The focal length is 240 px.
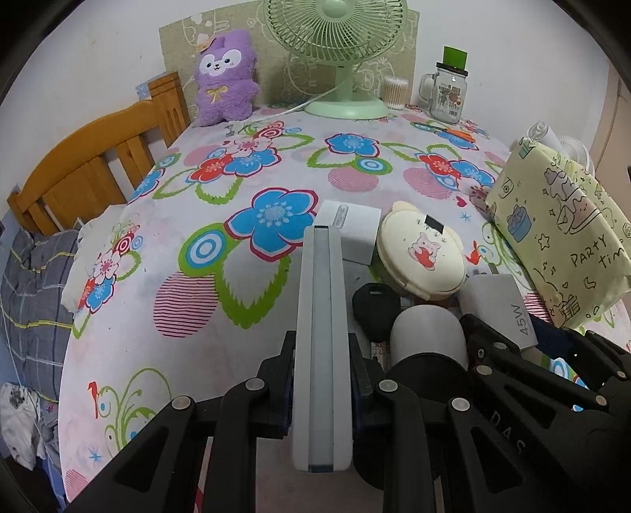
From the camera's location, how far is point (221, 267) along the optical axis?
0.175 meters

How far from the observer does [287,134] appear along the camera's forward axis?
323 mm

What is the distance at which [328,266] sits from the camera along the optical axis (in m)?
0.114

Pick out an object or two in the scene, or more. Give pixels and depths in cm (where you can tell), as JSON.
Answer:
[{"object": "glass mason-jar mug", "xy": [448, 95]}, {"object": "pale green desk fan", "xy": [339, 55]}, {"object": "wooden bed headboard", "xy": [99, 158]}, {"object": "purple plush toy", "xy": [225, 79], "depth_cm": 32.2}, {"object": "flower-printed cloth", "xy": [245, 221], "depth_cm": 20.4}, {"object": "cartoon-printed board", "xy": [276, 67]}]

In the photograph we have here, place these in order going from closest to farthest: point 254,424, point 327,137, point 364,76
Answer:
point 254,424 < point 327,137 < point 364,76

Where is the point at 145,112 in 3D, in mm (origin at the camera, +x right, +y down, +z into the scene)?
(-406, -384, 361)

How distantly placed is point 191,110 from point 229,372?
0.600 m

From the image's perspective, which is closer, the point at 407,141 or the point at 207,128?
the point at 407,141

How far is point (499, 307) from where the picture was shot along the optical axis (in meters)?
0.121

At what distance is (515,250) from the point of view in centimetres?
17.6

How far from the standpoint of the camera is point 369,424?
6.1 centimetres

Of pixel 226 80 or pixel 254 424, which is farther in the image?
pixel 226 80

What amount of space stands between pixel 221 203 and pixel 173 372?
0.545 feet

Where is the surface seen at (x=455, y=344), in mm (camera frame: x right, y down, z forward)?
(76, 38, 115)

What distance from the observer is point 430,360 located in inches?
4.11

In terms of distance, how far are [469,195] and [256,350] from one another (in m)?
0.269

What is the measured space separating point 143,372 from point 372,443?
148 mm

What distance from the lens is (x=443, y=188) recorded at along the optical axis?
23.5cm
